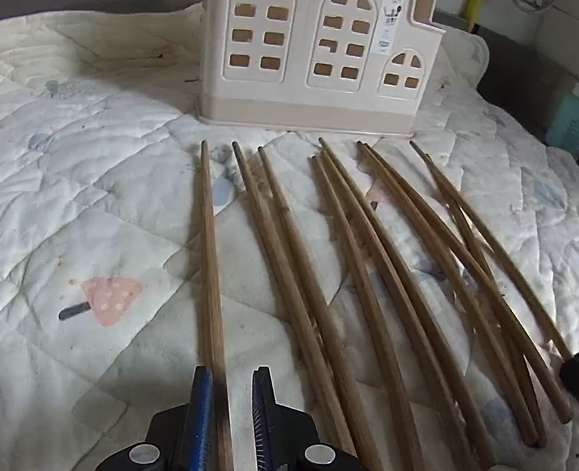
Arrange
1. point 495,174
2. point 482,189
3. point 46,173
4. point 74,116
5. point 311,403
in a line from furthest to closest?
1. point 495,174
2. point 482,189
3. point 74,116
4. point 46,173
5. point 311,403

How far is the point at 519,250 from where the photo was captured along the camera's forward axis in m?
0.25

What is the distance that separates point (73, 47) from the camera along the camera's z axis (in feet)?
1.06

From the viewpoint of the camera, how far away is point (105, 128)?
0.26 meters

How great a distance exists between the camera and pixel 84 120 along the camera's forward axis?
0.26m

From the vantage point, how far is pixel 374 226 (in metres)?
0.22

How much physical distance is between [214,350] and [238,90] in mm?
199

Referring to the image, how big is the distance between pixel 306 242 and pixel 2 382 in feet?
0.52

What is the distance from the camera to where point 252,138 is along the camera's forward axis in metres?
0.27

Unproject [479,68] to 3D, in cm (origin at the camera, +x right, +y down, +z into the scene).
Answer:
(31.1, -27.2, 52.8)

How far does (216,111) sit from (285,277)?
0.533ft

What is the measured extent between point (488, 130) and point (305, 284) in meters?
0.38

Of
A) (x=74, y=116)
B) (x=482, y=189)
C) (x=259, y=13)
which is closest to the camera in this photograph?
(x=259, y=13)

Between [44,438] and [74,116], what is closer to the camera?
[44,438]

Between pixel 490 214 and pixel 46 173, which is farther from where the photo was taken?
pixel 490 214

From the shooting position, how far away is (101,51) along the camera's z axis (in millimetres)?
341

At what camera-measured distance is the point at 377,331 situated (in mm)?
166

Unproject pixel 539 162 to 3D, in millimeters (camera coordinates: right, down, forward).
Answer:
(303, -95, 390)

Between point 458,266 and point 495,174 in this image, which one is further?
point 495,174

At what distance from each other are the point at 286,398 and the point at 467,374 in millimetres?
89

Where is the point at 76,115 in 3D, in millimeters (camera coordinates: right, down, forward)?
(-167, -103, 269)

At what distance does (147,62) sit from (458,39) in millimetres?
428

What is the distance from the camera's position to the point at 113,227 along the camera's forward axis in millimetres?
184
